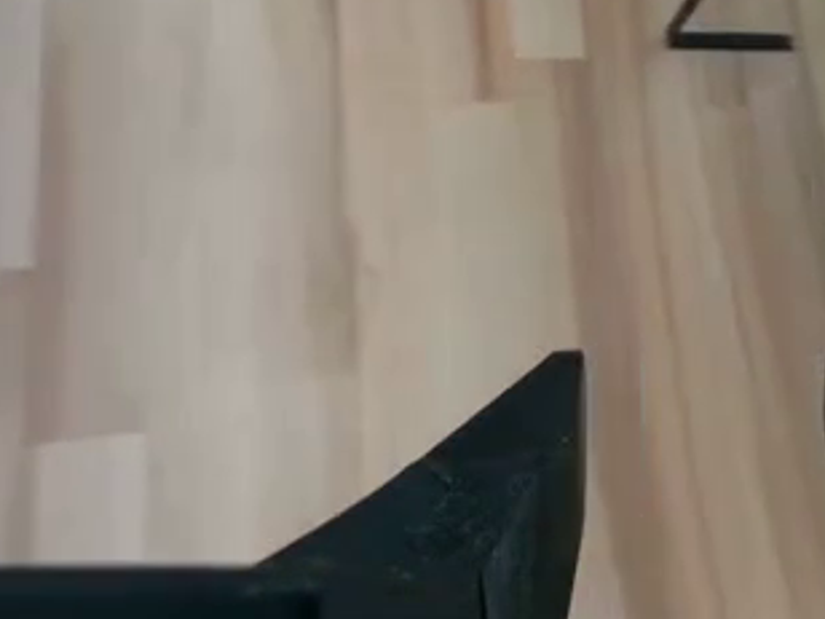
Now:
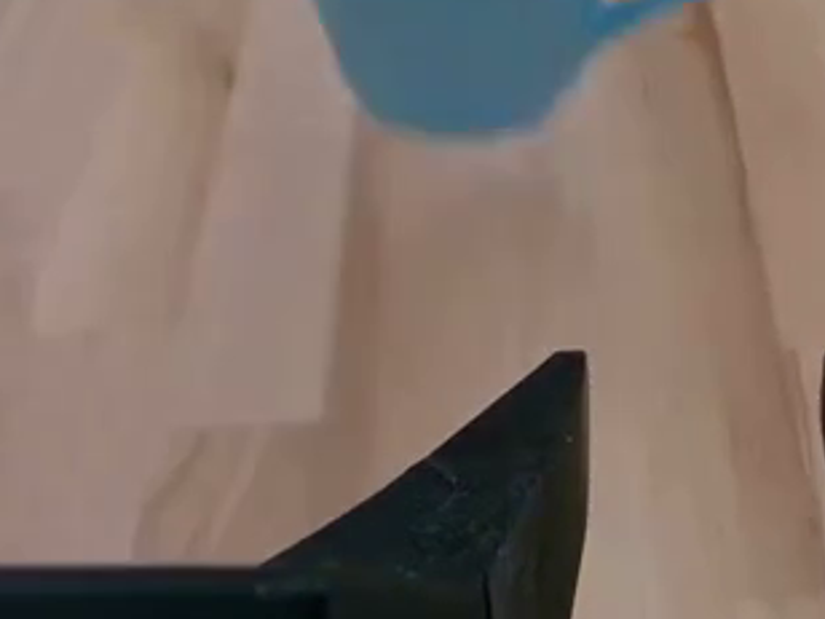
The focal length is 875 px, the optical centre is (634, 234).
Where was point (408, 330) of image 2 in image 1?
[89, 207]
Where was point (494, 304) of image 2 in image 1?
[152, 189]
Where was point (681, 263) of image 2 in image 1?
[287, 163]
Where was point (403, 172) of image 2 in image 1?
[82, 88]
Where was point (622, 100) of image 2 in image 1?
[256, 34]
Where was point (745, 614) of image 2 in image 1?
[303, 379]
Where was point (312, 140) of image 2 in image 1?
[7, 58]
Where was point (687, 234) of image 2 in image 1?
[293, 141]
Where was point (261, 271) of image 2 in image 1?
out of view
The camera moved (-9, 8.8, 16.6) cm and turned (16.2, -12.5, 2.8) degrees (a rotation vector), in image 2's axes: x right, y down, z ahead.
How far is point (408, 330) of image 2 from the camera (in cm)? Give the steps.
Match in image 1: (89, 207)
Lens distortion: small
Corrected for the turn = (89, 207) rotated by (-16.2, 12.5, -2.8) degrees = (318, 471)
Disparity in y = 471 - 330 = 141 px
Pixels from centre = 471 - 234 = 237 px
Depth = (focal length × move down - pixels from centre × move ahead) / disparity = (875 × 8.8 - 237 × 16.6) / 141 = (7700 - 3934.2) / 141 = 3765.8 / 141 = 26.7 cm
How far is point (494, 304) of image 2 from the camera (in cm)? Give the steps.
Match in image 1: (152, 189)
Lens distortion: small
Corrected for the turn = (152, 189) rotated by (-16.2, 12.5, -2.8) degrees = (373, 452)
Disparity in y = 452 - 304 = 148 px
Pixels from centre = 452 - 234 = 218 px
Depth = (focal length × move down - pixels from centre × move ahead) / disparity = (875 × 8.8 - 218 × 16.6) / 148 = (7700 - 3618.8) / 148 = 4081.2 / 148 = 27.6 cm
